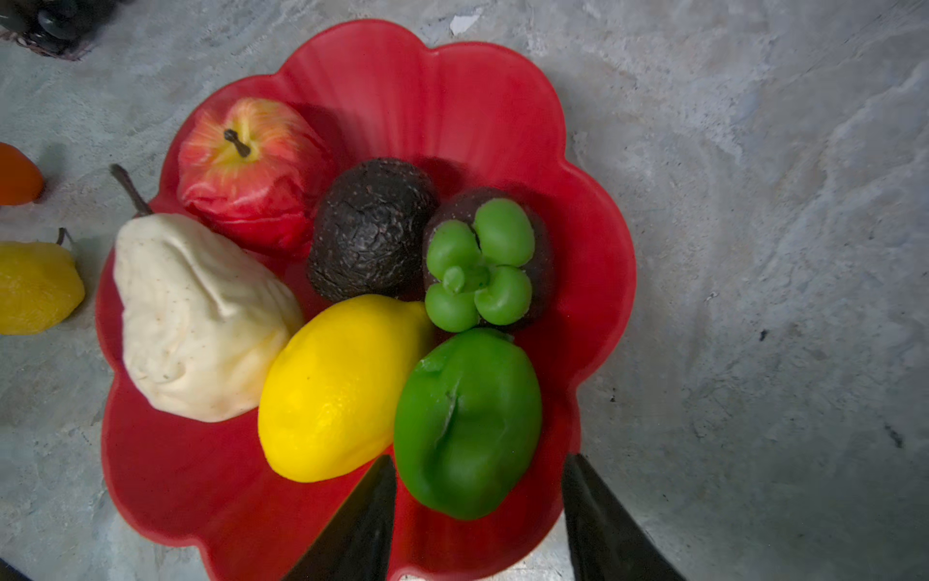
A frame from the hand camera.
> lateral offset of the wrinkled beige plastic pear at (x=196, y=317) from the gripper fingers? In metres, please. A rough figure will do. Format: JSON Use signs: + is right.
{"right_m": -0.11}
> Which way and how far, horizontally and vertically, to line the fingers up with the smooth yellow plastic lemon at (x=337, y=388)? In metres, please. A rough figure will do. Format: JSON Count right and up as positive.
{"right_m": -0.05, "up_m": 0.00}
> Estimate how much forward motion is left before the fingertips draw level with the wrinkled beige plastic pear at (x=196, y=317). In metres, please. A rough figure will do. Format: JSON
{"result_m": 0.05}
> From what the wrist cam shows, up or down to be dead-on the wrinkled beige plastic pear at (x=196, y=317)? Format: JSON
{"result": "up"}
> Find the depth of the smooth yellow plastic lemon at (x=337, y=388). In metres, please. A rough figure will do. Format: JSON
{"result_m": 0.12}
